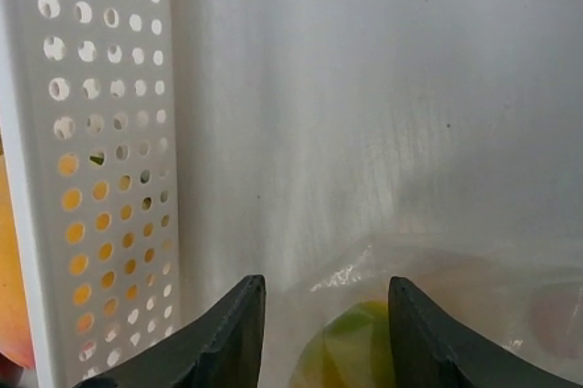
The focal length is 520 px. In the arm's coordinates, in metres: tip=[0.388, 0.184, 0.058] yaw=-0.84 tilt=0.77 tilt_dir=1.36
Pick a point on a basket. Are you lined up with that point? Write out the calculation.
Basket: at (40, 21)
Spot straight below the gripper: (391, 241)
Offset right in the picture ≈ -0.071 m
Offset up in the picture ≈ 0.074 m
Picture right, in the arm's axes = (cos(yaw), sin(yaw)) = (cos(-0.84), sin(-0.84)) = (0.667, -0.745)
Picture up, in the arm's axes = (-sin(yaw), cos(yaw)) = (0.745, 0.667)
Move = offset right × picture right + offset up × picture up = -0.071 × (0.667, -0.745) + 0.074 × (0.745, 0.667) = (0.008, 0.102) m
New position = tip + move = (0.388, 0.184) + (0.008, 0.102) = (0.396, 0.286) m
Length of the move = √(0.008² + 0.102²) = 0.102 m
Lined up (within 0.02 m)? 0.102 ≥ 0.02, so no
